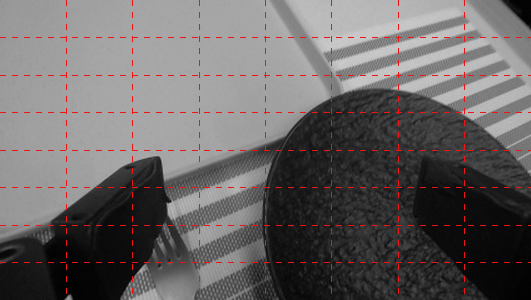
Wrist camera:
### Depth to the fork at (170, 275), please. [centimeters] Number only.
15.9

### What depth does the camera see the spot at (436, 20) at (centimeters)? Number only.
30.3

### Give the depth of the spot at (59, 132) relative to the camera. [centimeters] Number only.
18.2

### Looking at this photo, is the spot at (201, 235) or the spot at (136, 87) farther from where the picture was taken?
spot at (136, 87)

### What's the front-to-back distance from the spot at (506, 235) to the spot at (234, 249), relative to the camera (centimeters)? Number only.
11.1

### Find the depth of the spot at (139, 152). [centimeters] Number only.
18.7

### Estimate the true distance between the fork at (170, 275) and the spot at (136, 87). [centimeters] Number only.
13.8

